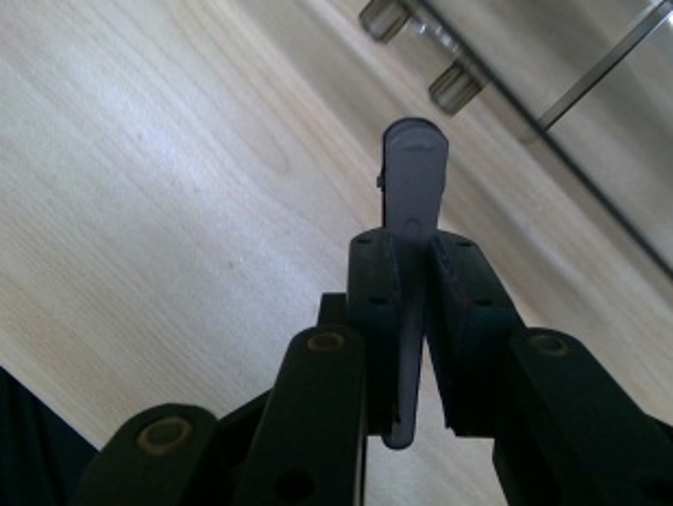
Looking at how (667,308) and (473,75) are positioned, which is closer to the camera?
(473,75)

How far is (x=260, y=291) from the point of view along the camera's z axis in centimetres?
18.1

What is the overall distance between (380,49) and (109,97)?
9.7cm

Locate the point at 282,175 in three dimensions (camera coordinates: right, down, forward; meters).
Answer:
(-0.019, -0.028, 0.173)

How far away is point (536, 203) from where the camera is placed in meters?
0.165

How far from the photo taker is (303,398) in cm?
6.1

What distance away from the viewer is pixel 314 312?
0.181m

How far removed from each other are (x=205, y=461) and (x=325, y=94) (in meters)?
0.136

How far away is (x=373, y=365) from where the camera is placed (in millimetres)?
77

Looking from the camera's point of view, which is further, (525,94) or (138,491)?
(525,94)

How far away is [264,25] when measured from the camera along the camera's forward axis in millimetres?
164

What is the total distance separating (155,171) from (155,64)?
3.7cm

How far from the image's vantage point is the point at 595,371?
6.2cm

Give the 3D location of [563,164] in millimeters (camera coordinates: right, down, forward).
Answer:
(80, -31, 162)

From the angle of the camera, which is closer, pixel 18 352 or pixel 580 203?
pixel 580 203

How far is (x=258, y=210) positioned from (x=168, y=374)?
0.075m

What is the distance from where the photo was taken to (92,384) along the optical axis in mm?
196

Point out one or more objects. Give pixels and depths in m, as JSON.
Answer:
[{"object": "thin grey strip", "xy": [412, 199], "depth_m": 0.093}]
